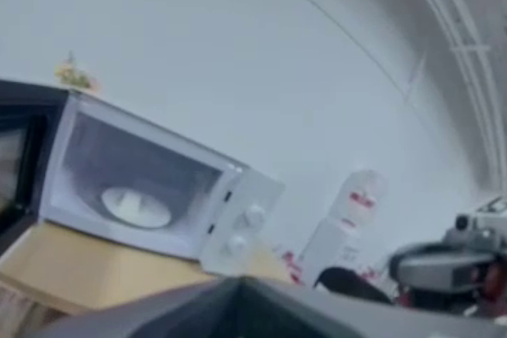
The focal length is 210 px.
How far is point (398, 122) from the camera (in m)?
1.709
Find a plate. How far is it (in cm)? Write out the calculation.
Position in the image: (136, 207)
Edges: (100, 196), (170, 220)
Size in the image = sqrt((170 - 100)^2 + (220 - 196)^2) = 74 px
True size: about 14.9 cm
Distance from the camera = focal length * true size / size in the image = 210 * 14.9 / 74 = 42.3 cm
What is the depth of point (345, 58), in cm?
139.6
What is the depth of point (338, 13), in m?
1.306
